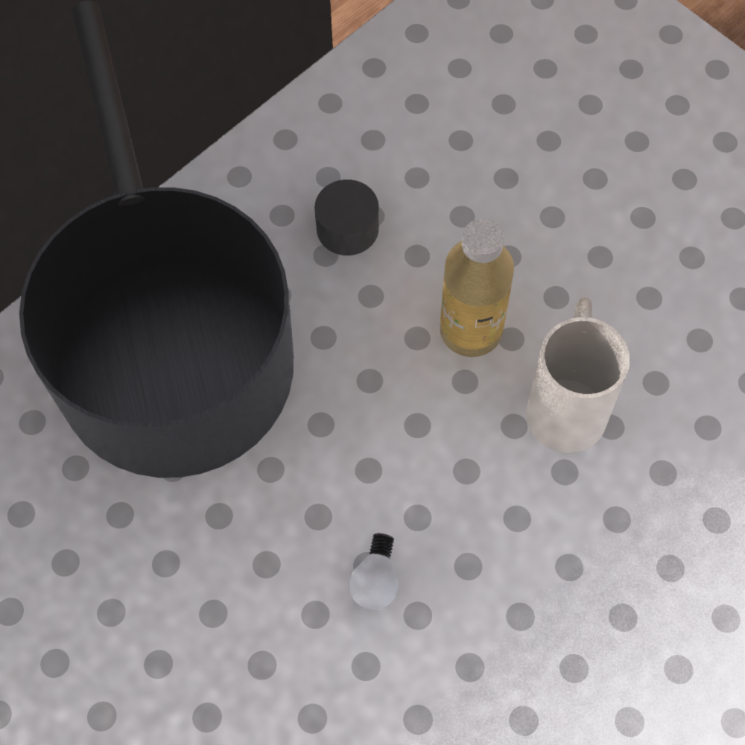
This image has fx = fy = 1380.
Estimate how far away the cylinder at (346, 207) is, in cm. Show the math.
Physical span ≈ 6.3 cm
Opposite edges: (346, 179), (346, 255)
Apparent span = 255 - 179 = 76 px
Distance from the camera = focal length · physical span / apparent span = 1380 · 6.3 / 76 = 114.4 cm
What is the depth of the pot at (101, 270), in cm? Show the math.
Physical span ≈ 17.5 cm
Opposite edges: (20, 331), (207, 194)
Apparent span = √((207 - 20)² + (331 - 194)²) = 232 px
Distance from the camera = focal length · physical span / apparent span = 1380 · 17.5 / 232 = 104.1 cm
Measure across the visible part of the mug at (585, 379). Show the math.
Physical span ≈ 6.2 cm
Opposite edges: (537, 361), (618, 392)
Apparent span = √((618 - 537)² + (392 - 361)²) = 87 px
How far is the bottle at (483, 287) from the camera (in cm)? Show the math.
Physical span ≈ 5.0 cm
Opposite edges: (443, 284), (509, 290)
Apparent span = √((509 - 443)² + (290 - 284)²) = 66 px
Distance from the camera = focal length · physical span / apparent span = 1380 · 5.0 / 66 = 104.5 cm
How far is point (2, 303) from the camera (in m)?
1.757
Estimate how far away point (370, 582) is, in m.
1.018
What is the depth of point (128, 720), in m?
1.015
